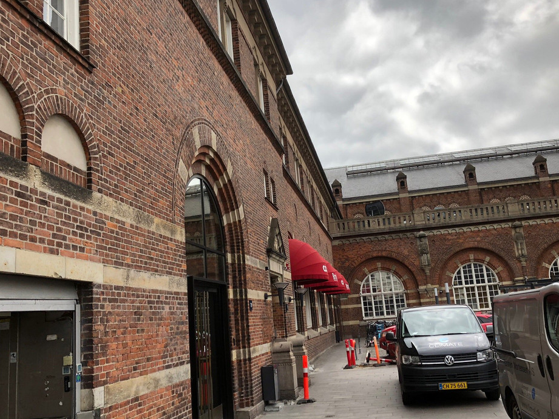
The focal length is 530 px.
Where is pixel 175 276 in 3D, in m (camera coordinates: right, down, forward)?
(-1.41, 0.91, 7.23)

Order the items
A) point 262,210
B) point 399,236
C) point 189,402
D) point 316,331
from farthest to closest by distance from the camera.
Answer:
point 399,236
point 316,331
point 262,210
point 189,402

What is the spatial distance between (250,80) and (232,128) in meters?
3.44

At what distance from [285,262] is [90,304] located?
1026 cm

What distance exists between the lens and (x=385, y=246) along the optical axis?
35612 mm

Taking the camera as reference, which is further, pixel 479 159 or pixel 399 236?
pixel 479 159

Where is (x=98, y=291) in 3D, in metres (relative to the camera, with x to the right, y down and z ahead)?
(-1.79, 0.82, 5.27)

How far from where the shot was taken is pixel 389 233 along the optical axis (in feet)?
117

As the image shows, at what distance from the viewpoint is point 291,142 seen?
22511 mm

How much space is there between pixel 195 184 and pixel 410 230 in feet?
91.6

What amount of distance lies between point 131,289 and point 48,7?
120 inches

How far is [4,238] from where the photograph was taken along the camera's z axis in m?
4.10

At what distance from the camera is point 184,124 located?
8165mm

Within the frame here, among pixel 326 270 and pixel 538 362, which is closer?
pixel 538 362

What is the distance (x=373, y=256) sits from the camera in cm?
3581

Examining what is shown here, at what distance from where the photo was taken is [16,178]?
4.27 metres

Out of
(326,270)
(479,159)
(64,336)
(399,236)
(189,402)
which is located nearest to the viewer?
(64,336)

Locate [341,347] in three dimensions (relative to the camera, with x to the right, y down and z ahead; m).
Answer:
(3.37, 7.53, 28.56)

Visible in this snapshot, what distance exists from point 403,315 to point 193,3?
7.58 meters

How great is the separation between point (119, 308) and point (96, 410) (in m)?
1.07

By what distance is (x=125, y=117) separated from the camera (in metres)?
6.30

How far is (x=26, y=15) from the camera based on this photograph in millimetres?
4600
